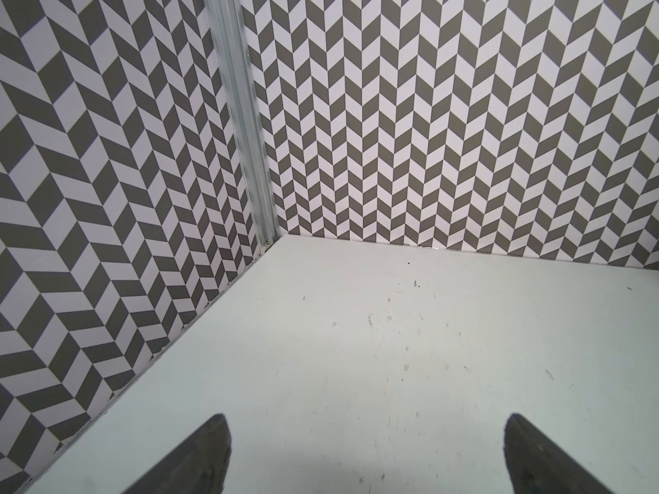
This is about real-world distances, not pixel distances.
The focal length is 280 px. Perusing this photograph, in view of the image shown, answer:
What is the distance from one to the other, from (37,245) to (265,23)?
364 millimetres

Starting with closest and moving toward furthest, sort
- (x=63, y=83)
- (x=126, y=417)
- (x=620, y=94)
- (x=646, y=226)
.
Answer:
(x=126, y=417), (x=63, y=83), (x=620, y=94), (x=646, y=226)

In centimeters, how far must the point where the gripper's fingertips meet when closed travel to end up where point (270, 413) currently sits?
16.9

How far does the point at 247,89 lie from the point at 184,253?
0.240 metres

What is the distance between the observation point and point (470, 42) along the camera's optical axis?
13.85 inches

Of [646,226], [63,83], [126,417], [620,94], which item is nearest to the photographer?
[126,417]

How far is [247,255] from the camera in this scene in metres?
0.531

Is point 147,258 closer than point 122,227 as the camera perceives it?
No

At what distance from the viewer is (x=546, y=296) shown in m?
0.319

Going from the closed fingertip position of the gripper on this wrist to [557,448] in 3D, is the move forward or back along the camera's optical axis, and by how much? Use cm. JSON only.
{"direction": "back", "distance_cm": 2.2}

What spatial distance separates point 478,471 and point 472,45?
43.5cm

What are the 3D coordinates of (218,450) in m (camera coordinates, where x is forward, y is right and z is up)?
(0.085, -0.034, -0.060)

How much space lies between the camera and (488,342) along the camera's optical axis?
26.8 cm

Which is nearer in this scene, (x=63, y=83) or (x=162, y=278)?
(x=63, y=83)

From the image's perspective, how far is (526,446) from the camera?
0.067m

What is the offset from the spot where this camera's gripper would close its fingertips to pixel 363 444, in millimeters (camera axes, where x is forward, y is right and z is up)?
(109, 15, -83)

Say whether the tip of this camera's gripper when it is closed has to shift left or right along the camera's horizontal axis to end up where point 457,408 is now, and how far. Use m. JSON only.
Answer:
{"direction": "right", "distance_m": 0.097}

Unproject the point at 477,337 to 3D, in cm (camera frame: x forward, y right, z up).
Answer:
(27.5, 16.0, -9.2)

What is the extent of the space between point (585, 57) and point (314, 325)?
444 mm

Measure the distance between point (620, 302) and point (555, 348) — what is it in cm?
14.1

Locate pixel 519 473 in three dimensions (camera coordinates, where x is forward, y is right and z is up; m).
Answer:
(0.066, 0.053, -0.059)

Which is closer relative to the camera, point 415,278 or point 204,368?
point 204,368

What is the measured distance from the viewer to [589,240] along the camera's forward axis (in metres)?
0.388

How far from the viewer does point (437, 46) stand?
14.40 inches

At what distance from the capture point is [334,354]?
0.277m

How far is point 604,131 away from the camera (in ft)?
1.103

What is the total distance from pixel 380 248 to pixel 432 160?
15.2 centimetres
